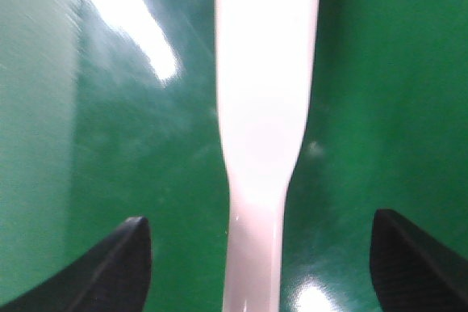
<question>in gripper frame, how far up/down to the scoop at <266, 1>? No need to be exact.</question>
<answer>up: 7 cm</answer>
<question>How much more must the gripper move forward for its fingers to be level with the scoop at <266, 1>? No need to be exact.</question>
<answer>7 cm</answer>
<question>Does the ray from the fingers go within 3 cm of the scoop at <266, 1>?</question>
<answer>nope</answer>
